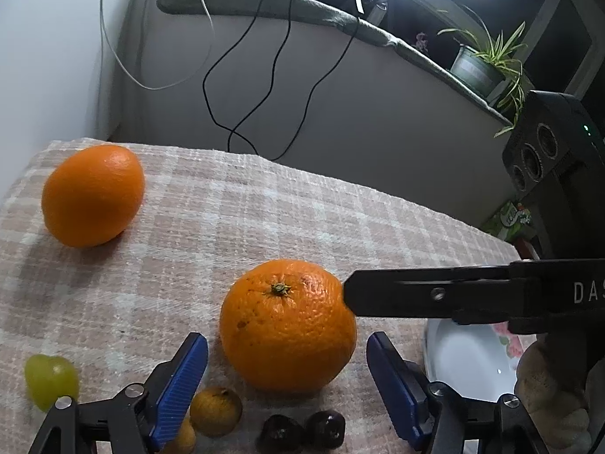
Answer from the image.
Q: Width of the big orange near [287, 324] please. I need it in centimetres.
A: 6.7 centimetres wide.
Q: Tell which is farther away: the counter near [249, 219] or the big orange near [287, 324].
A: The counter is farther.
